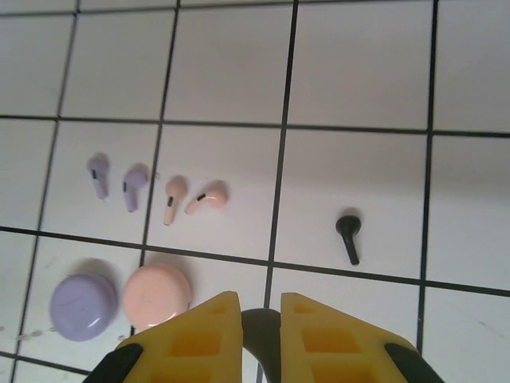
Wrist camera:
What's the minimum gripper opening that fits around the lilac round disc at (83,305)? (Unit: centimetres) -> 4.8
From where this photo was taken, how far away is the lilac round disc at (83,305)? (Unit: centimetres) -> 22.7
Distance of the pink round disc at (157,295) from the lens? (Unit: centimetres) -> 21.6
